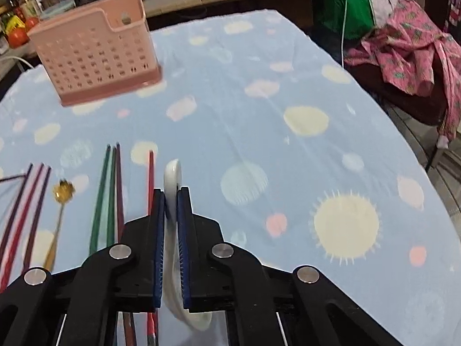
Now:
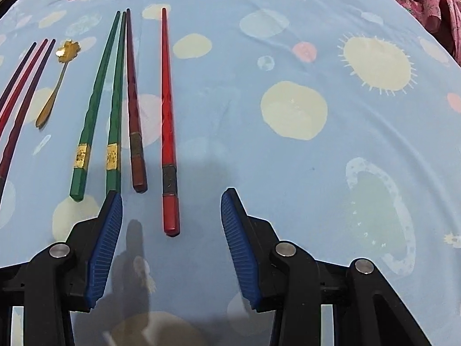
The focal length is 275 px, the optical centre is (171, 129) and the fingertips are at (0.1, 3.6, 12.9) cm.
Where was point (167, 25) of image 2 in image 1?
[153, 175]
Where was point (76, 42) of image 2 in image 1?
[70, 183]
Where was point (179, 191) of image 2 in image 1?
out of view
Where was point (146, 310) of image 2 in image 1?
out of view
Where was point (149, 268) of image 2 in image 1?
out of view
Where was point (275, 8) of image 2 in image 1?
[257, 159]
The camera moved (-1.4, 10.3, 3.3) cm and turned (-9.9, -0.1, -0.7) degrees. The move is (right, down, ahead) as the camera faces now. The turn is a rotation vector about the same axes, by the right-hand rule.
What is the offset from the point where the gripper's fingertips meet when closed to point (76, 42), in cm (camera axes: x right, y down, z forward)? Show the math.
Match in image 1: (70, 183)
Lens distortion: too large to triangulate
Depth ≈ 27.3 cm
Right of the camera ≈ -10.2 cm
Down from the camera ≈ -9.4 cm
From the fingertips = (right, down, depth) − fingertips = (-10.2, -9.4, 27.3) − (0.1, 3.6, 12.9) = (-10.3, -13.0, 14.4) cm
Would closing now pinch that exact spot? no
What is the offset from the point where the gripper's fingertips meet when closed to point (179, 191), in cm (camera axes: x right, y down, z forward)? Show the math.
Match in image 1: out of view, so can't triangulate
Depth ≈ 14.8 cm
Right of the camera = (x − centre x) × depth ÷ focal length = (179 − 171) × 14.8 ÷ 275 = 0.4 cm
Down from the camera = (y − centre y) × depth ÷ focal length = (191 − 129) × 14.8 ÷ 275 = 3.3 cm
From the fingertips = (right, down, depth) − fingertips = (0.4, 3.3, 14.8) − (0.1, 3.6, 12.9) = (0.3, -0.3, 1.9) cm
Would closing now pinch that exact spot? no
